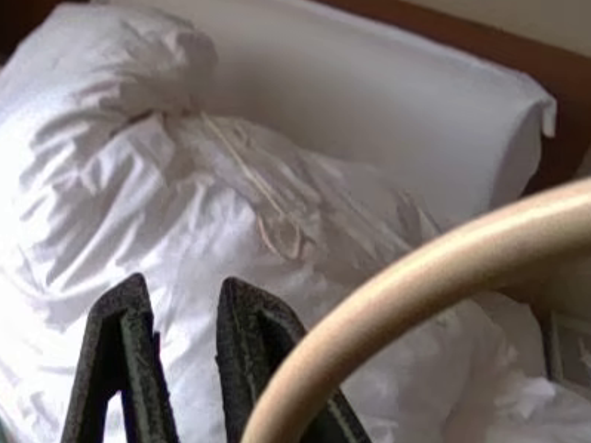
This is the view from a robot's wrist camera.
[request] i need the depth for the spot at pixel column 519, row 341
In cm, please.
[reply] 174 centimetres
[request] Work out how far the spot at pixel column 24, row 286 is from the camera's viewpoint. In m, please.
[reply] 1.05 metres
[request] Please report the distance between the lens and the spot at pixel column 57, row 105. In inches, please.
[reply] 44 inches
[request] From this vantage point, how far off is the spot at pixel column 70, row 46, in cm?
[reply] 122 centimetres
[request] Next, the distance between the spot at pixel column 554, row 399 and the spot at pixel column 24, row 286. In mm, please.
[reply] 737 millimetres
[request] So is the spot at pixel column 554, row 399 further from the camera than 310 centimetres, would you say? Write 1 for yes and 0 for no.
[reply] 0
